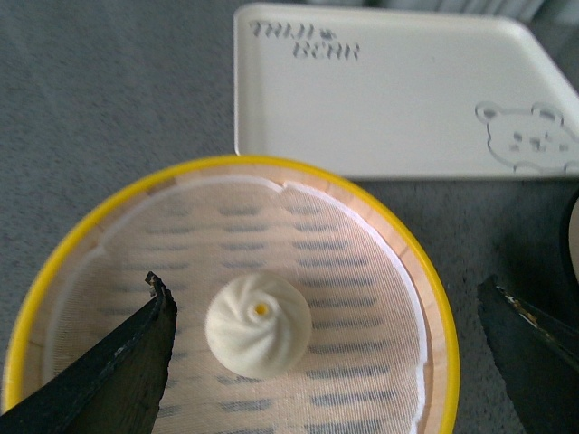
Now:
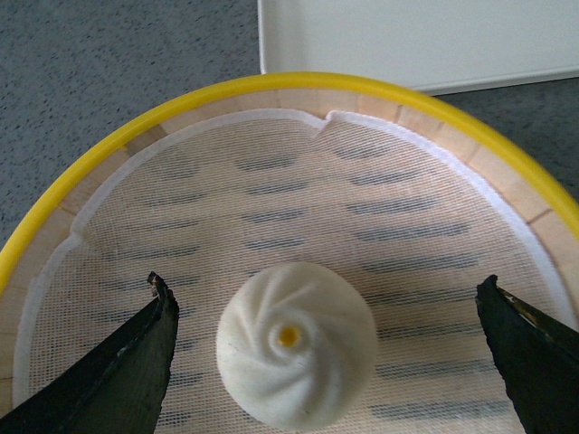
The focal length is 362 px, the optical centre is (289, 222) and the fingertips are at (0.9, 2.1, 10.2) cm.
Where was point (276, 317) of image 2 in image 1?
[253, 298]
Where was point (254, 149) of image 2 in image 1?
[232, 201]
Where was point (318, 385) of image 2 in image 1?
[277, 340]
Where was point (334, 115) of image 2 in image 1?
[288, 184]
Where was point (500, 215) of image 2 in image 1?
[385, 253]
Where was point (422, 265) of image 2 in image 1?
[340, 283]
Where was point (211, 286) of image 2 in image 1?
[197, 291]
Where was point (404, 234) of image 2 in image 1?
[329, 263]
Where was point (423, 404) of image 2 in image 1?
[339, 368]
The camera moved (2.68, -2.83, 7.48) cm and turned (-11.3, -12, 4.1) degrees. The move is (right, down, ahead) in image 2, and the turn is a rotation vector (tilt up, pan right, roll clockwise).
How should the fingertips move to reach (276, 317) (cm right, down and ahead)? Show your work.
Match in image 1: (253, 298)
Lens distortion: small
Corrected for the turn = (253, 298) rotated by (11.3, 12, -4.1) degrees = (332, 225)
Parallax in y = 225 − 317 = -92 px
Pixels from centre = 225 − 222 = 3 px
Depth = (focal length × move down − pixels from centre × move ahead) ÷ parallax = (362 × (-2.83) − 3 × 7.48) ÷ (-92) = (-1024.46 − 22.44) ÷ (-92) = -1046.9 ÷ (-92) = 11.4 cm
Right of the camera = (x − centre x) × depth ÷ focal length = (276 − 289) × 11.4 ÷ 362 = -0.4 cm
Down from the camera = (y − centre y) × depth ÷ focal length = (317 − 222) × 11.4 ÷ 362 = 3.0 cm
From the fingertips = (right, down, depth) − fingertips = (-0.4, 3.0, 11.4) − (0.9, 2.1, 10.2) = (-1.3, 0.9, 1.2) cm
Between the fingers? maybe
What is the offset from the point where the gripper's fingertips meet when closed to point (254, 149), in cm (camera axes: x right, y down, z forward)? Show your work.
Match in image 1: (232, 201)
Lens distortion: small
Corrected for the turn = (232, 201) rotated by (11.3, 12, -4.1) degrees = (304, 130)
Parallax in x = 304 − 254 = 50 px
Pixels from centre = 304 − 289 = 15 px
Depth = (focal length × move right − pixels from centre × move ahead) ÷ parallax = (362 × 2.68 − 15 × 7.48) ÷ 50 = (970.16 − 112.2) ÷ 50 = 857.96 ÷ 50 = 17.2 cm
Right of the camera = (x − centre x) × depth ÷ focal length = (254 − 289) × 17.2 ÷ 362 = -1.7 cm
Down from the camera = (y − centre y) × depth ÷ focal length = (149 − 222) × 17.2 ÷ 362 = -3.5 cm
From the fingertips = (right, down, depth) − fingertips = (-1.7, -3.5, 17.2) − (0.9, 2.1, 10.2) = (-2.6, -5.6, 7.0) cm
Between the fingers? no
